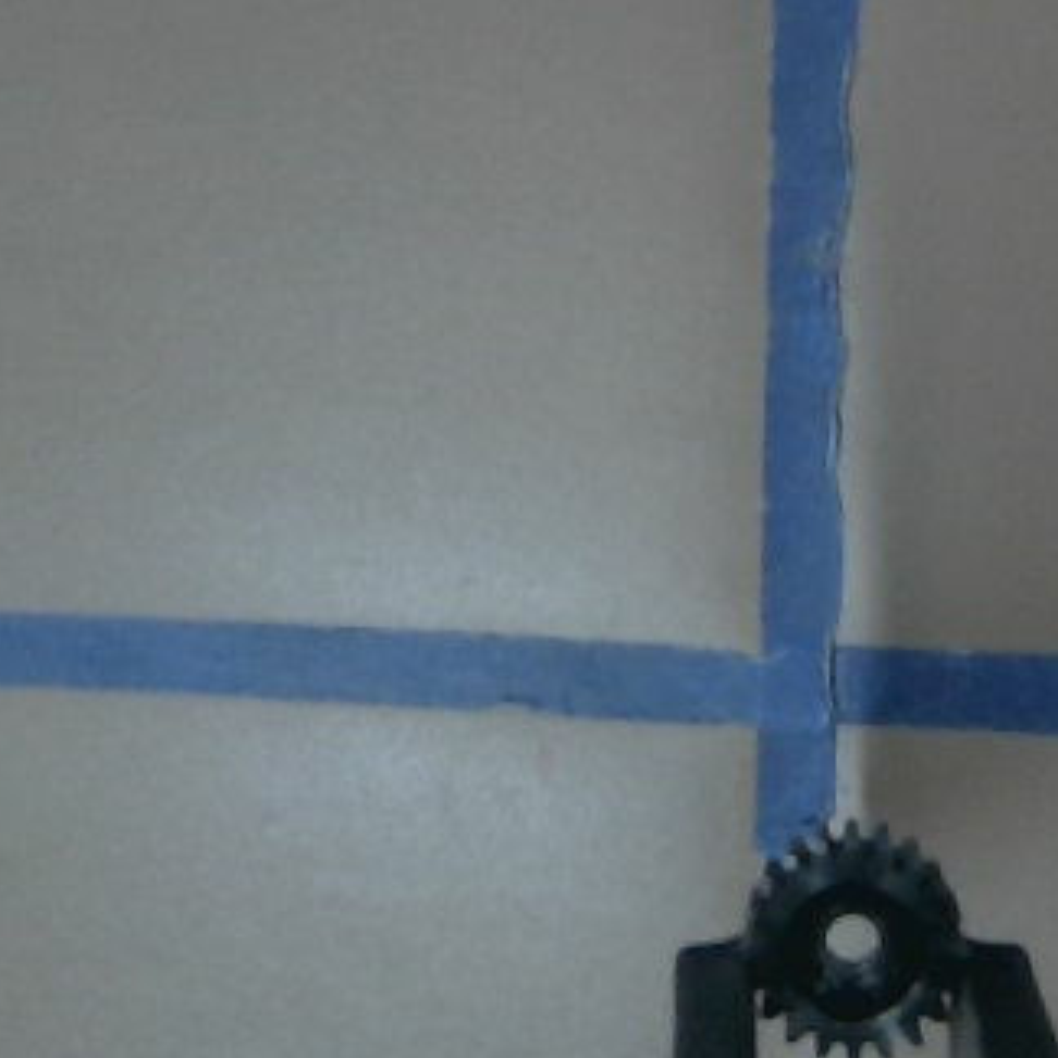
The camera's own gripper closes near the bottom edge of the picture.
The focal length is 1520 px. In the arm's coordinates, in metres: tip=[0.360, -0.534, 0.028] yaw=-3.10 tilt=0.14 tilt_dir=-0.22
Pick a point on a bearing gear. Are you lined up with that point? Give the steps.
Bearing gear: at (840, 955)
Spot straight below the gripper: (849, 1039)
Gap right in the picture ≈ -0.002 m
Gap up in the picture ≈ 0.009 m
Picture right, in the arm's axes = (cos(yaw), sin(yaw)) = (cos(-3.10), sin(-3.10)) = (-0.999, -0.042)
Picture up, in the arm's axes = (-sin(yaw), cos(yaw)) = (0.042, -0.999)
Move = gap right × picture right + gap up × picture up = -0.002 × (-0.999, -0.042) + 0.009 × (0.042, -0.999) = (0.002, -0.009) m
Goal = tip + move = (0.360, -0.534) + (0.002, -0.009) = (0.362, -0.543) m
Distance to move = √(0.002² + (-0.009)²) = 0.009 m
Lined up (within 0.02 m)? 0.009 < 0.02, so yes
